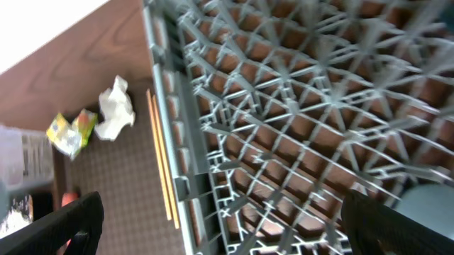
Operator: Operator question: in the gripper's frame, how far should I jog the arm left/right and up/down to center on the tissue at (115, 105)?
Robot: Move the gripper 8.3in to the left and 3.0in down.
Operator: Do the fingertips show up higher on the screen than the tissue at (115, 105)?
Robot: No.
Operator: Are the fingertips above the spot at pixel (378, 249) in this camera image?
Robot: Yes.
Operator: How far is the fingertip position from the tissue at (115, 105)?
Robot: The tissue at (115, 105) is 16.1in away.
